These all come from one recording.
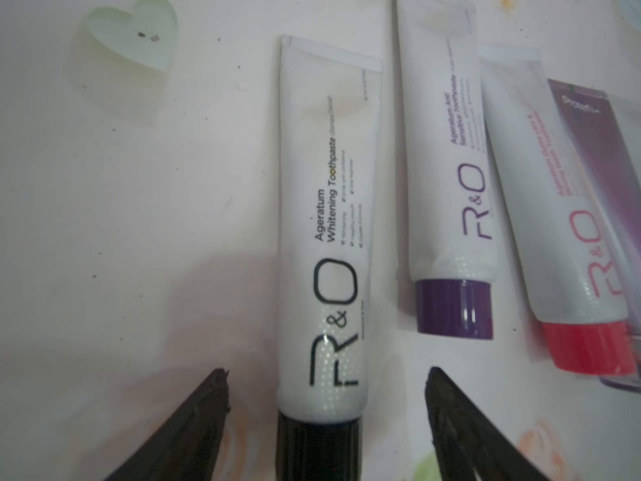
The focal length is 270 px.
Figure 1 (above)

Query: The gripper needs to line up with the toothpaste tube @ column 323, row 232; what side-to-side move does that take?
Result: left 3 millimetres
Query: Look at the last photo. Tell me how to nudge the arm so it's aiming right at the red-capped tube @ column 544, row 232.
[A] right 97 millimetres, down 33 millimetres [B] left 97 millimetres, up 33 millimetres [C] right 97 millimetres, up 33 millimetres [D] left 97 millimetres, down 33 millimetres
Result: [C] right 97 millimetres, up 33 millimetres
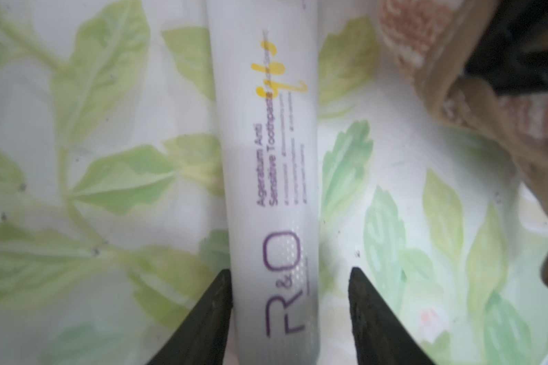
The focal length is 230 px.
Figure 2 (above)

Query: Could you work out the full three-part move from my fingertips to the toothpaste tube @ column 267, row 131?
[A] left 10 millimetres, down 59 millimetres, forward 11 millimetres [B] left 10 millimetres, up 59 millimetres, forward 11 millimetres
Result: [B] left 10 millimetres, up 59 millimetres, forward 11 millimetres
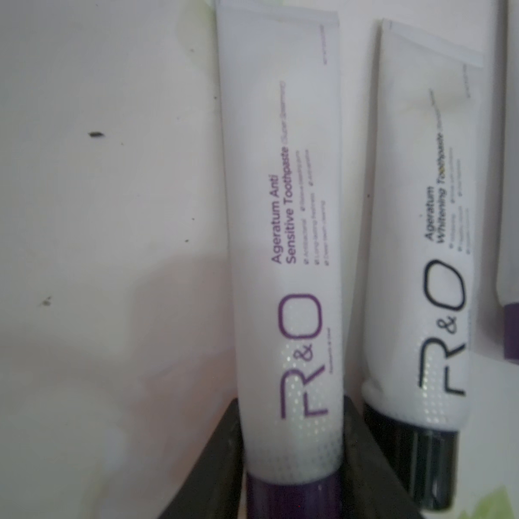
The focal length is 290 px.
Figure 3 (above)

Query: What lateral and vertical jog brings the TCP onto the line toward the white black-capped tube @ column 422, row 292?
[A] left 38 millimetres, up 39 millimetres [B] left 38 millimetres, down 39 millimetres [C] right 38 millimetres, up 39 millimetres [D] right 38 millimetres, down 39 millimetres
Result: [C] right 38 millimetres, up 39 millimetres
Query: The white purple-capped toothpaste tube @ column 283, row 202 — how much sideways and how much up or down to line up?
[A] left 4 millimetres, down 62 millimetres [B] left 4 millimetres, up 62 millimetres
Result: [B] left 4 millimetres, up 62 millimetres
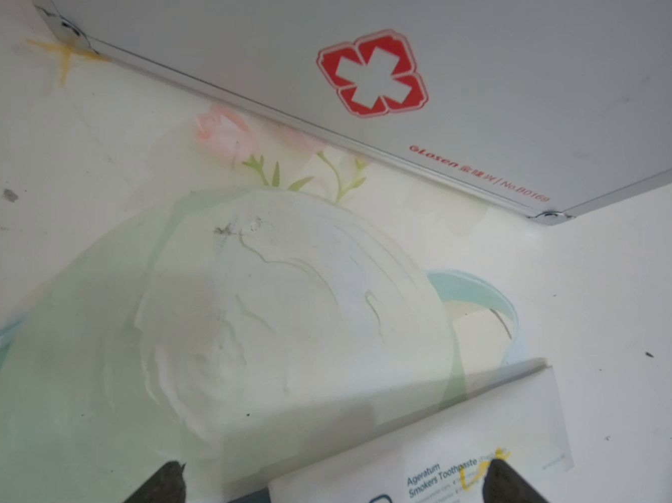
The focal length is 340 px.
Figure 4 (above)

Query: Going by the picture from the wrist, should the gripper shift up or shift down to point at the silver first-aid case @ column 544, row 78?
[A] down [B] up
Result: [B] up
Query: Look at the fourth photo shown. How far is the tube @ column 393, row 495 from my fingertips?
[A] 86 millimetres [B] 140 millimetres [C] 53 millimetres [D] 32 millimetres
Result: [C] 53 millimetres
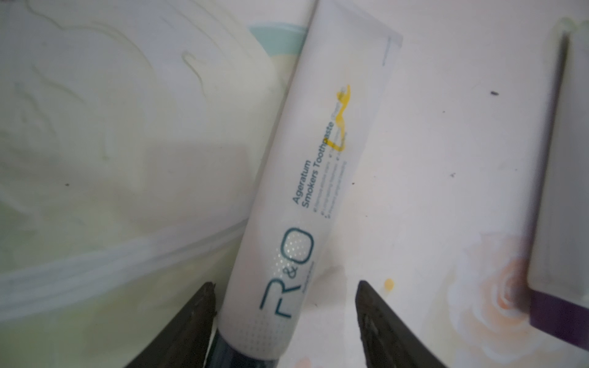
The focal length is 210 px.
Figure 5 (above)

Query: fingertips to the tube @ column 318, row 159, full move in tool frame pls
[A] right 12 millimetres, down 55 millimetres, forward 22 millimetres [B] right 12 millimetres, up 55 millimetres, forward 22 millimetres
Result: [B] right 12 millimetres, up 55 millimetres, forward 22 millimetres
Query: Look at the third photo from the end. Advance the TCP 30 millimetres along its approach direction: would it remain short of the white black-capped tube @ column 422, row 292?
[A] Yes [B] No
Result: [B] No
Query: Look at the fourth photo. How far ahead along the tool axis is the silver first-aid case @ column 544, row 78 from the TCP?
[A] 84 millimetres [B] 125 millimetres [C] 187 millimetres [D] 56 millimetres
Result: [D] 56 millimetres
